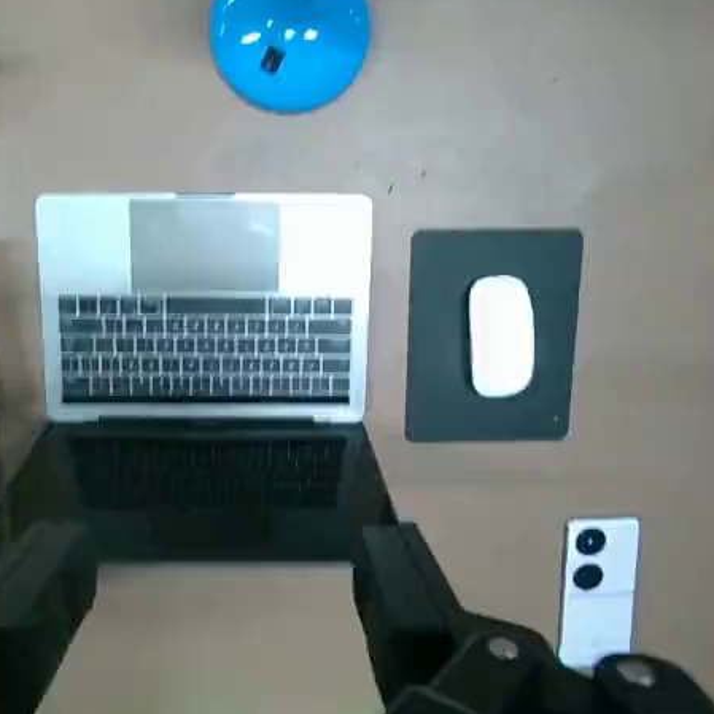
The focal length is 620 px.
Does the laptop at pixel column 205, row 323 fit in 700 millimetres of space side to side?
yes
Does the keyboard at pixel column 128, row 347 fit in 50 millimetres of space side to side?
no
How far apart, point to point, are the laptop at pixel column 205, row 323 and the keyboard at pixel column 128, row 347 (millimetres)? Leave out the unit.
77
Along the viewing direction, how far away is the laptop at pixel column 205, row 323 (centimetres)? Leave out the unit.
58
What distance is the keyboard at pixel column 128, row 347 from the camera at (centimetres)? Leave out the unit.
58
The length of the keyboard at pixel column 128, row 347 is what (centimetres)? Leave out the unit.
27
